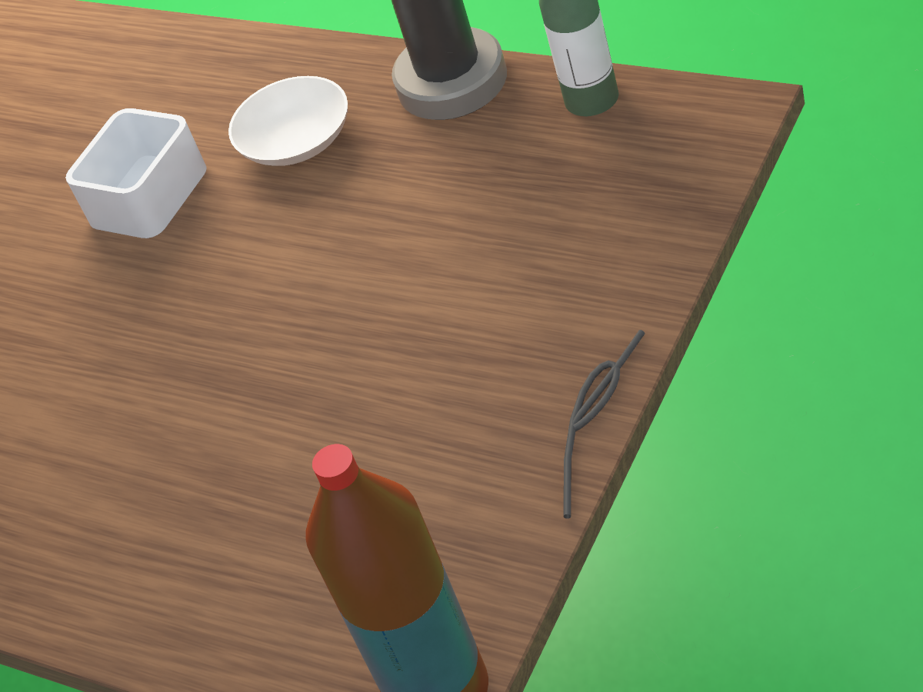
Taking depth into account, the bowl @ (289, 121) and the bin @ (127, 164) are 0.19 m apart.
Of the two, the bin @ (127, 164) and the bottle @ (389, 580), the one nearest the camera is the bottle.
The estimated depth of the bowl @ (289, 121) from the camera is 2.08 m.
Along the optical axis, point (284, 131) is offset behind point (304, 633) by 0.47 m.
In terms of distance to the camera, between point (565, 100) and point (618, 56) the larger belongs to point (618, 56).
